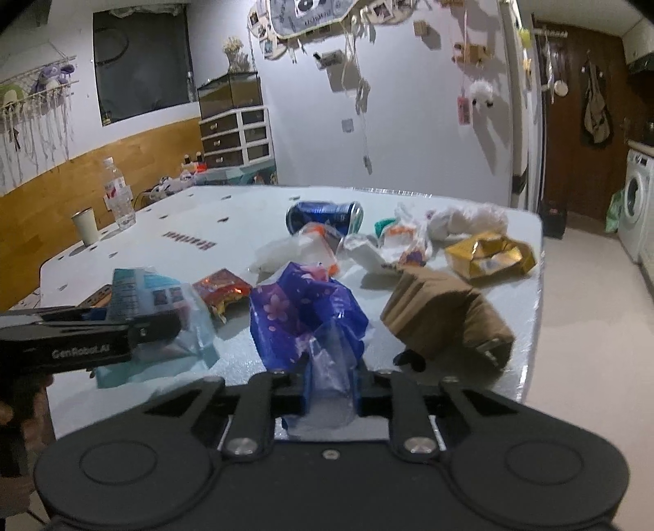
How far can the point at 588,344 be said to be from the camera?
1.035 metres

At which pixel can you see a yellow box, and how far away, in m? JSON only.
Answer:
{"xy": [491, 253], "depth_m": 0.309}

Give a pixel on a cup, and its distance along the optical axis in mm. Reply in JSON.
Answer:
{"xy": [86, 226], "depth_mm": 678}

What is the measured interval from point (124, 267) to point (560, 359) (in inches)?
59.84

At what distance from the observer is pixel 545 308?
1311 mm

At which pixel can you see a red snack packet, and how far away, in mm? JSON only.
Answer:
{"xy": [223, 288], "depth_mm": 309}

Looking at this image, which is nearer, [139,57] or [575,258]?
[139,57]

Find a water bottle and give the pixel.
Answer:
(119,192)

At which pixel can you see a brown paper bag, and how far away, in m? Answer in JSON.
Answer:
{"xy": [446, 315], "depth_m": 0.199}

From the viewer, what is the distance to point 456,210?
14.51 inches

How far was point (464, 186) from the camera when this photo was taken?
3.294 feet

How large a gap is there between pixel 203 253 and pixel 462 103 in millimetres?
908

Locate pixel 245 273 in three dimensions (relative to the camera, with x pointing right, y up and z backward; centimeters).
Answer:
(-12.1, 1.4, -40.1)

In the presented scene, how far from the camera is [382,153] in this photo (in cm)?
113.7

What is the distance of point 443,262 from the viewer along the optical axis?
0.356 metres

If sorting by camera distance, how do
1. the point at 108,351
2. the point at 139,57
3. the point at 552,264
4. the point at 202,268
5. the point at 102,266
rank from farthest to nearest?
the point at 552,264, the point at 139,57, the point at 102,266, the point at 202,268, the point at 108,351

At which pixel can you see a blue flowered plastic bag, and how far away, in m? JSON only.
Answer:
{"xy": [303, 310], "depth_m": 0.173}

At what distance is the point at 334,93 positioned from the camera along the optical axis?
1.103 meters

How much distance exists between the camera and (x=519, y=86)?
2.356 feet

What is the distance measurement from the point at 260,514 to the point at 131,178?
180.8 cm

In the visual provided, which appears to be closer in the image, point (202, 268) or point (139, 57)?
point (202, 268)

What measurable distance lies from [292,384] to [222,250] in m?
0.428

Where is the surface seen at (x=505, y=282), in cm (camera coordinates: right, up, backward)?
(18.9, 0.1, -30.1)
